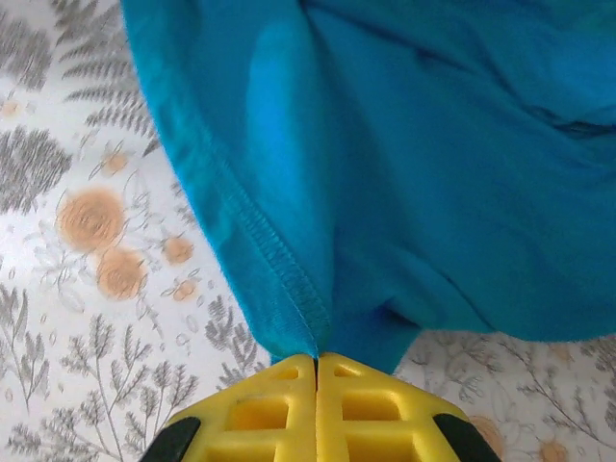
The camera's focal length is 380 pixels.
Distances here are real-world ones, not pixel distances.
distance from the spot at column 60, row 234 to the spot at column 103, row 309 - 2.2 inches
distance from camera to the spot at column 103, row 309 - 9.1 inches
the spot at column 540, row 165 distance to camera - 11.0 inches
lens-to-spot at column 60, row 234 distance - 9.3 inches
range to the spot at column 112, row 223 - 9.5 inches
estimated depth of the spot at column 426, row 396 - 2.7 inches
